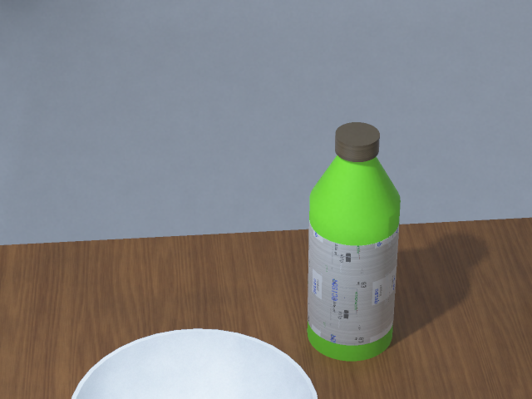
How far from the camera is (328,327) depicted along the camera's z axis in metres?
1.053

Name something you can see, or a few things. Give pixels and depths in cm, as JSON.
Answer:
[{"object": "bottle", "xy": [352, 250], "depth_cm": 100.8}]

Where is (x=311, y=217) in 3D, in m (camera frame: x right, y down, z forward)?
(0.031, 0.012, 1.020)

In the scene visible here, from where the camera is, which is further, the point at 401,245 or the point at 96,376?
the point at 401,245

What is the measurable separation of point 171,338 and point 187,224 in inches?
65.36

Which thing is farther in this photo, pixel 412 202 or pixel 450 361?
pixel 412 202

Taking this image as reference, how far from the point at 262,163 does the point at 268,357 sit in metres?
1.842

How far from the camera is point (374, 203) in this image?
0.996 meters

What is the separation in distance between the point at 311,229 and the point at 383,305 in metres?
0.078

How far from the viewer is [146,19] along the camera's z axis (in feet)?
10.912

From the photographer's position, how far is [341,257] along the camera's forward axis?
1013mm

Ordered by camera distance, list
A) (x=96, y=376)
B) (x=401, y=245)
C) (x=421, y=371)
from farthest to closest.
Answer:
(x=401, y=245)
(x=421, y=371)
(x=96, y=376)

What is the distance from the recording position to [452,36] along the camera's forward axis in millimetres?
3255

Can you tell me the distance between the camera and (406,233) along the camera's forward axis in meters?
1.194

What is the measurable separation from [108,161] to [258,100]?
0.368 m

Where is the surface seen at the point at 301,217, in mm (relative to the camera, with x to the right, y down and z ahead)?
(65, 33, 2695)

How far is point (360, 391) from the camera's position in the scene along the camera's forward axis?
40.88 inches

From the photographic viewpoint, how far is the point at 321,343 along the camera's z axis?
1067 mm
